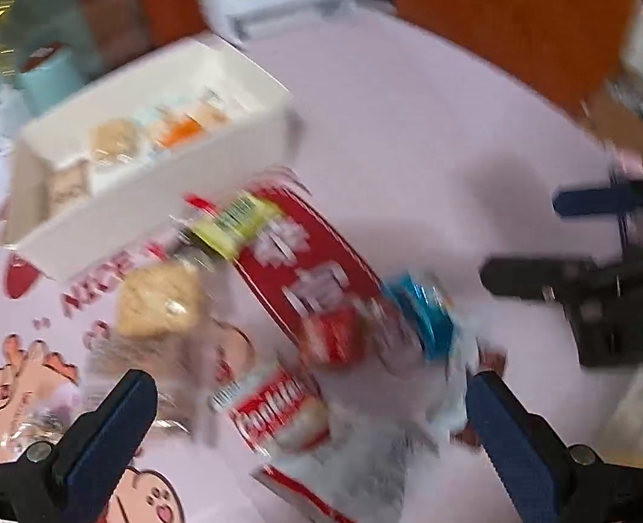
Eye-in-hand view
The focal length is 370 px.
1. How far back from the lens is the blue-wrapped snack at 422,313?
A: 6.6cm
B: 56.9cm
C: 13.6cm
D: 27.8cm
D: 27.8cm
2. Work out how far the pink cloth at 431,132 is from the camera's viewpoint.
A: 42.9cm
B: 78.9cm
A: 42.9cm
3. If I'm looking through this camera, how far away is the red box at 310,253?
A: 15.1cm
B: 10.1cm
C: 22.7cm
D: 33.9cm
D: 33.9cm
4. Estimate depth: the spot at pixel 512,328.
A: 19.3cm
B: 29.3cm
B: 29.3cm
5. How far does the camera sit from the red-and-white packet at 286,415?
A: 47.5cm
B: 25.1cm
B: 25.1cm
